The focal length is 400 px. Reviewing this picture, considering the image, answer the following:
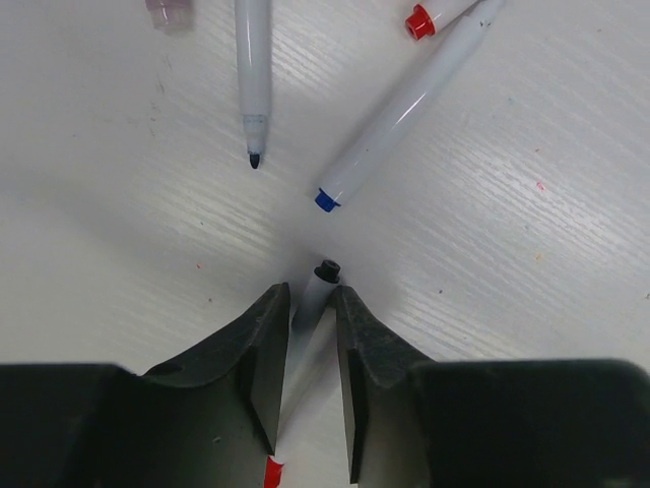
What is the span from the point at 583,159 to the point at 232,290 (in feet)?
0.43

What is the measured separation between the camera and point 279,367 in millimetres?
129

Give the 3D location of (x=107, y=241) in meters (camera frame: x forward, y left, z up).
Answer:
(0.145, 0.081, 0.003)

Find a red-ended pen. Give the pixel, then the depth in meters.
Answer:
[418, 22], 0.113 meters

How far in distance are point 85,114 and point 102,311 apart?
2.90 inches

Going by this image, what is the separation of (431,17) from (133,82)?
9.4cm

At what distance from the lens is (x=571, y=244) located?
139mm

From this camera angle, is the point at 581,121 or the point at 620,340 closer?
the point at 581,121

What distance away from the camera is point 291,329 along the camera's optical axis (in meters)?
0.15

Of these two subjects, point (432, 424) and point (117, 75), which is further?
point (117, 75)

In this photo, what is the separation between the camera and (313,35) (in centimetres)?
12.0

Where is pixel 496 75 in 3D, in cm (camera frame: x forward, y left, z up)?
(12.2, -5.2, 5.4)

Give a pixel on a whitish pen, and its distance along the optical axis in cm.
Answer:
[315,295], 14.3 cm

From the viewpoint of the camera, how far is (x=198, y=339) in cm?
15.7

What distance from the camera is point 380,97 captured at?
0.411 ft

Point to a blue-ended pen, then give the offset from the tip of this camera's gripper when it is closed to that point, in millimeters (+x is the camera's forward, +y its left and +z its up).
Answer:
(406, 112), offset (-26, -30, 59)

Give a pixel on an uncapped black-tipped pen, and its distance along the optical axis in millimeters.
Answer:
(252, 80), 122 millimeters

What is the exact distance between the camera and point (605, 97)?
0.12 meters

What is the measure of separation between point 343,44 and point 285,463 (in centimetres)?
16.9

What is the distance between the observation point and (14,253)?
0.485ft

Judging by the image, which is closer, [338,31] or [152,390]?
[152,390]
